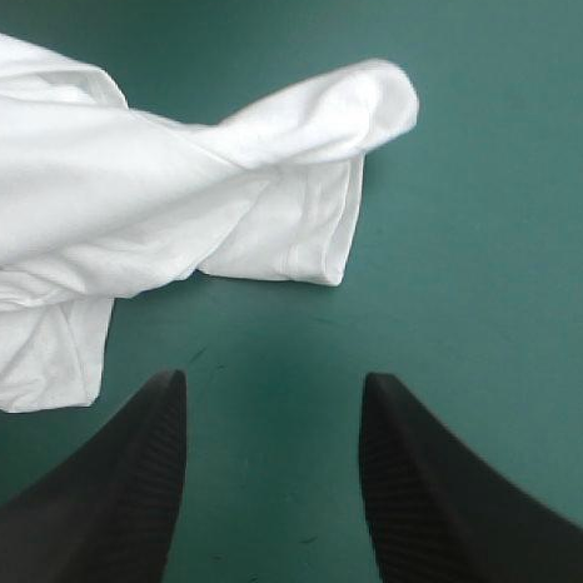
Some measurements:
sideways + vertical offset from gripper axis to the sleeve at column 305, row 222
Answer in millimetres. 18 mm to the right, 23 mm down.
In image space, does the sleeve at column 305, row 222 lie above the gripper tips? Yes.
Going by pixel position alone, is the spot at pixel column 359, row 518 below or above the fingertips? Below.
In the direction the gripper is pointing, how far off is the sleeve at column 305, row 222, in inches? Approximately 8 in.
